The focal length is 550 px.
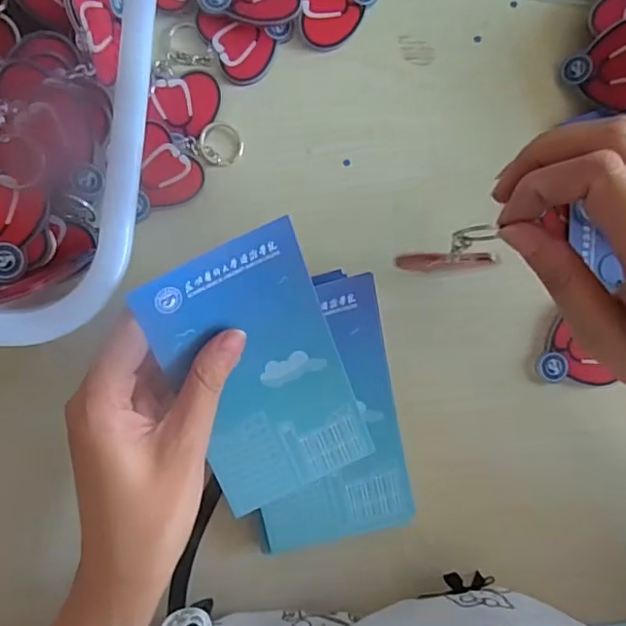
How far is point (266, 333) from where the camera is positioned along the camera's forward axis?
0.261 m

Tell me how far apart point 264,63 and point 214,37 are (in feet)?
0.106

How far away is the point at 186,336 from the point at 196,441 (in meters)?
0.046

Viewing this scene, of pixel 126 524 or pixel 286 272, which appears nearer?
pixel 126 524

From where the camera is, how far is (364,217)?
0.329 metres

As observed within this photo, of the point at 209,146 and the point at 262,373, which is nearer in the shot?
the point at 262,373

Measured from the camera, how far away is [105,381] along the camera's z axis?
0.219 meters

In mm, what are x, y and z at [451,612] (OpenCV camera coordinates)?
(63, 139, 262)

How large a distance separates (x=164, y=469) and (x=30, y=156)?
0.157 meters

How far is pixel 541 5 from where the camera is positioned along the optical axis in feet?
1.130

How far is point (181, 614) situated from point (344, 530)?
99 millimetres

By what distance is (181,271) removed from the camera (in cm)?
23.1

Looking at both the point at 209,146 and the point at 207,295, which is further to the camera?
the point at 209,146

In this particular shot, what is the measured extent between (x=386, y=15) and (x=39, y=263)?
248 mm

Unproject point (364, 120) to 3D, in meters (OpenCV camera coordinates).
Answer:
(0.030, -0.115, 0.327)

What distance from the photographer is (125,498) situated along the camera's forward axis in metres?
0.216

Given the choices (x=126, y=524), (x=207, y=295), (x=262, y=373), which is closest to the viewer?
(x=126, y=524)

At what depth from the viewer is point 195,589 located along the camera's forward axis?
0.286m

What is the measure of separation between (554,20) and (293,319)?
0.255 metres

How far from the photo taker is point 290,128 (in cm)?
32.0

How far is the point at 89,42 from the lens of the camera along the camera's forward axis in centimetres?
24.6

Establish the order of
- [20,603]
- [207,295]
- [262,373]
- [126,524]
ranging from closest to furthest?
[126,524] → [207,295] → [262,373] → [20,603]

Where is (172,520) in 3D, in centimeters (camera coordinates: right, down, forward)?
(-5.7, 8.4, 22.2)
